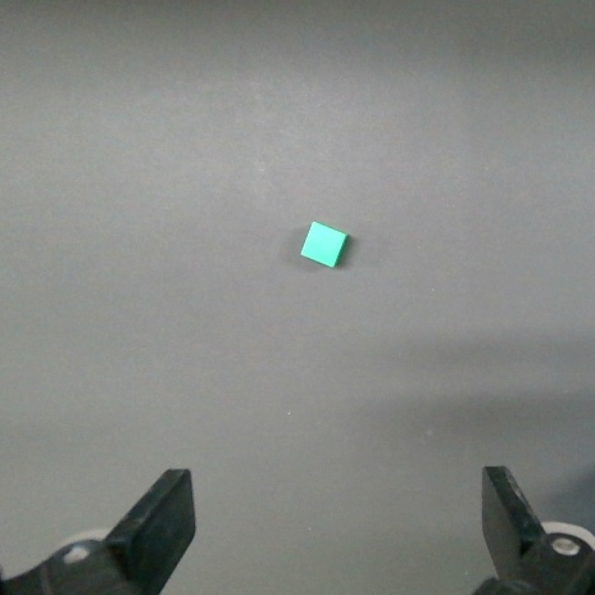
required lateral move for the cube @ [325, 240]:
left
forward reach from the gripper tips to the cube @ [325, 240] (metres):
0.35
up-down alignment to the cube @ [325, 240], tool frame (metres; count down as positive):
-0.11
